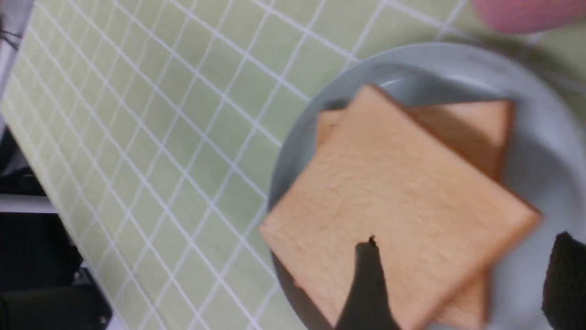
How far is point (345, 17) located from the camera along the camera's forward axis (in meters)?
0.30

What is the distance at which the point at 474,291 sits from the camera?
0.20 metres

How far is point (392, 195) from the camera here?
21.3 centimetres

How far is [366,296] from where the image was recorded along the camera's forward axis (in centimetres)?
8.7

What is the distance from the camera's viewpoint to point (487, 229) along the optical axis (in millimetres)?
182

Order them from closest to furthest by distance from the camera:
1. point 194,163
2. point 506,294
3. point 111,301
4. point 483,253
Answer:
point 483,253 < point 506,294 < point 194,163 < point 111,301

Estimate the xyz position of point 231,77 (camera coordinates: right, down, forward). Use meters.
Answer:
(-0.064, -0.086, 0.375)

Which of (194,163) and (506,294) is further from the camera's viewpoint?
(194,163)

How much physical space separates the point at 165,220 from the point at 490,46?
32.2 centimetres

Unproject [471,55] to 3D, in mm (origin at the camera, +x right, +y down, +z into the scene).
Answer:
(90, -62, 222)

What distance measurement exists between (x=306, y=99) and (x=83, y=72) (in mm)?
395

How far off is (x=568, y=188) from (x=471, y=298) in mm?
70

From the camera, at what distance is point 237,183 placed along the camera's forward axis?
356 mm

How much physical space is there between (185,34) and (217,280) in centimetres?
24.8

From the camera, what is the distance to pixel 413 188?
206 millimetres

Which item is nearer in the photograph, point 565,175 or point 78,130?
point 565,175

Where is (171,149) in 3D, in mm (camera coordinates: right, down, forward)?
(-131, -24, 420)

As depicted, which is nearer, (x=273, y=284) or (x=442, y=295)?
(x=442, y=295)

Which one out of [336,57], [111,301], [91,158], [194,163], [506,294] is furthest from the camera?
[91,158]

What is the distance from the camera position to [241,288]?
1.118ft

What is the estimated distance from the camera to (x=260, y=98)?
1.146ft

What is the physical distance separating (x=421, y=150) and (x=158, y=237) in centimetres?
30.2
